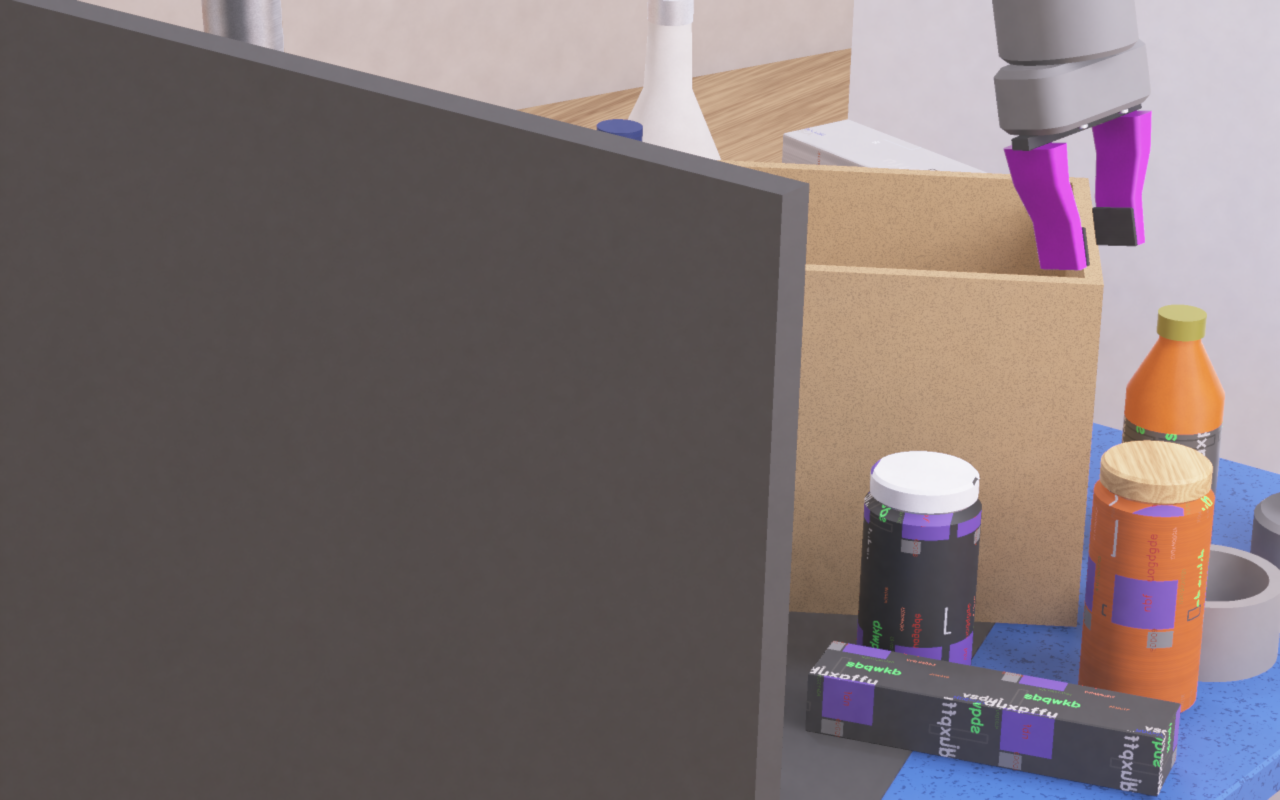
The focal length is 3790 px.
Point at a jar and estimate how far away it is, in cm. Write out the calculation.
Pixel: (1147, 571)
Opposite edges: (1135, 694), (1159, 441)
Apparent size = √((1159 − 1135)² + (694 − 441)²) = 254 px
Actual size ≈ 14.5 cm
Depth = focal length × actual size ÷ apparent size = 3790 × 14.5 ÷ 254 = 216.4 cm
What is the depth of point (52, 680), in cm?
189.7
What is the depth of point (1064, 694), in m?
2.119
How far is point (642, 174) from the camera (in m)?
1.581
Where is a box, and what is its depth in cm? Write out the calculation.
Pixel: (993, 718)
Opposite edges: (808, 684), (1176, 751)
Apparent size = √((1176 − 808)² + (751 − 684)²) = 374 px
Actual size ≈ 20.9 cm
Depth = focal length × actual size ÷ apparent size = 3790 × 20.9 ÷ 374 = 211.8 cm
